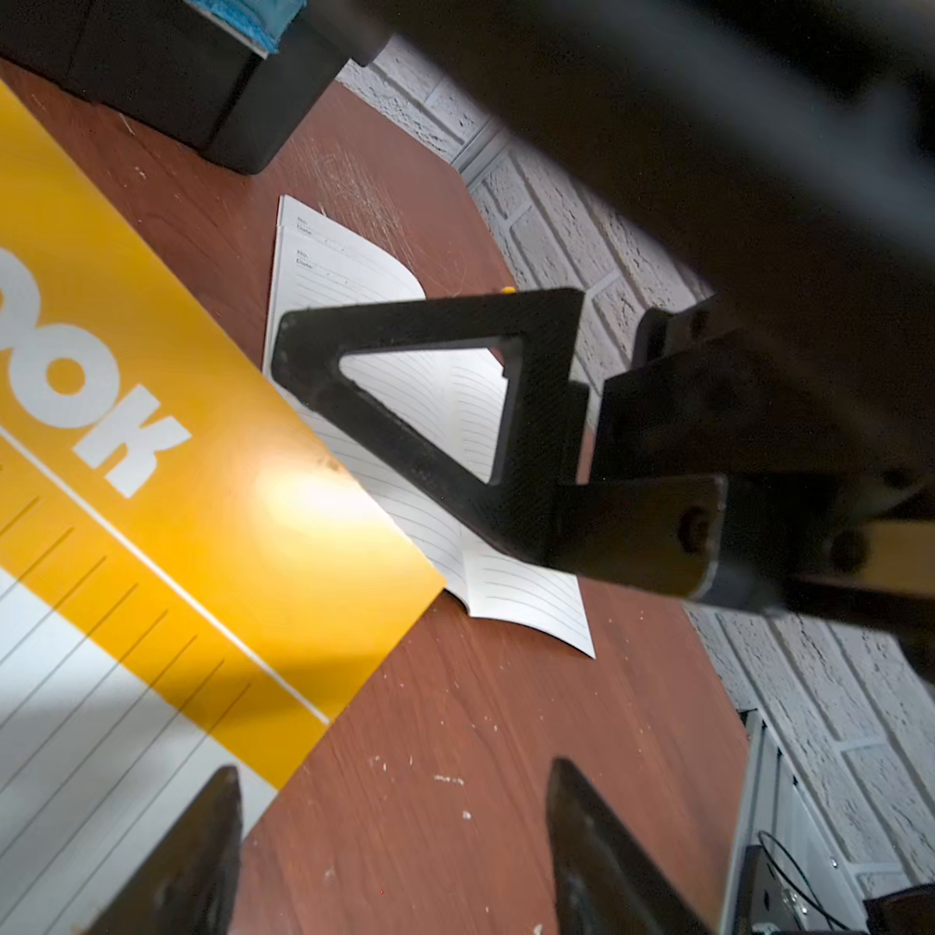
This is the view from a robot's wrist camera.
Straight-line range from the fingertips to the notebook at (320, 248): 11.9 in.
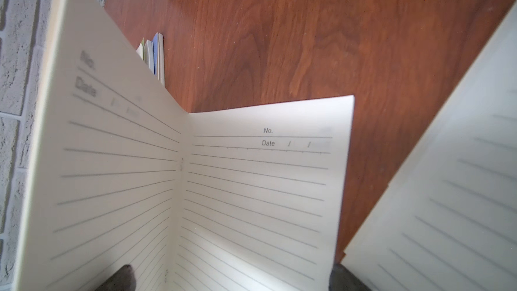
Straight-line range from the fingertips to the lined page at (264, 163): 2.6 in.
